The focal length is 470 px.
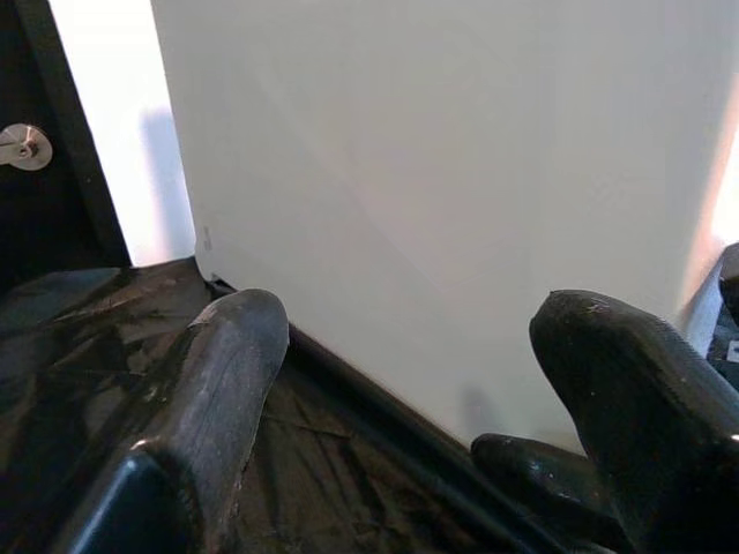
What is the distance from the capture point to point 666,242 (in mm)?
158

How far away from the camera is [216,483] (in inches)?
2.55

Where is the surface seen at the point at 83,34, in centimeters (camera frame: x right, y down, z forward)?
(-33.2, -28.0, 53.3)

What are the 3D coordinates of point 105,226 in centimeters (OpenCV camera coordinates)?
(-37.7, -7.3, 65.7)

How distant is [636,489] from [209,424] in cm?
6.3

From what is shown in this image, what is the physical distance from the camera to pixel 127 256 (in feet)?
2.213

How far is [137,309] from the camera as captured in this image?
497 mm

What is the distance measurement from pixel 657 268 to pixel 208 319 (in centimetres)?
15.2

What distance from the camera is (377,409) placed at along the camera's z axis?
302 millimetres

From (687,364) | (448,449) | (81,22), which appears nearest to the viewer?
(687,364)

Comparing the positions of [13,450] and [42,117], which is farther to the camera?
[42,117]

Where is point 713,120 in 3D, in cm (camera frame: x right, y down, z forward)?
(10.1, -4.7, 13.9)

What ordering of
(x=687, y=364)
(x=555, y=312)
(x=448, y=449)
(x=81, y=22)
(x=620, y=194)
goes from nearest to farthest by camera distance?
(x=687, y=364), (x=555, y=312), (x=620, y=194), (x=448, y=449), (x=81, y=22)

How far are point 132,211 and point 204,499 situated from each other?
685mm

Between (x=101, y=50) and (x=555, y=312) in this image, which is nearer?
(x=555, y=312)

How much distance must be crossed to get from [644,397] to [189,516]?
0.212 ft

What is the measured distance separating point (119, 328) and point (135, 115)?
11.61 inches

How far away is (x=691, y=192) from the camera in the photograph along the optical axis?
5.85 inches

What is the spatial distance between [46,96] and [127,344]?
0.365 metres

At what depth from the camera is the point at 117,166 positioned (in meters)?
0.619

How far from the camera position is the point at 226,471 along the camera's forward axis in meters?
0.068

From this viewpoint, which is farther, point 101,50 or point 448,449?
point 101,50

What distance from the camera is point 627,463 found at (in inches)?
2.81
